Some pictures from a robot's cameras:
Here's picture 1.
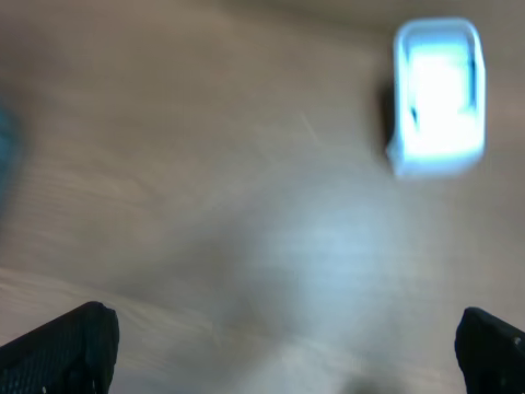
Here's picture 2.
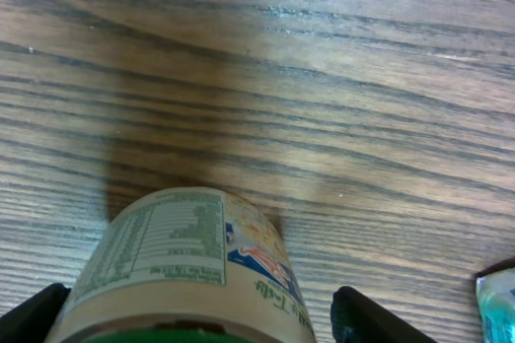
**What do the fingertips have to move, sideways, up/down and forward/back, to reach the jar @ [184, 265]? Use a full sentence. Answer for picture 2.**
The displacement from the fingertips to the jar @ [184, 265] in the end-effector frame is 0.006 m to the left, 0.025 m up and 0.014 m back.

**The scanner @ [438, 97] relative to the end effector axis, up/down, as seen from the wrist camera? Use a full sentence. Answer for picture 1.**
In the end effector frame, the vertical misalignment between the approach axis and the scanner @ [438, 97] is 0.006 m up.

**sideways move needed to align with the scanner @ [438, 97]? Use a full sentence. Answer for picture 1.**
Relative to the jaws, the side-to-side position of the scanner @ [438, 97] is 0.155 m to the right.

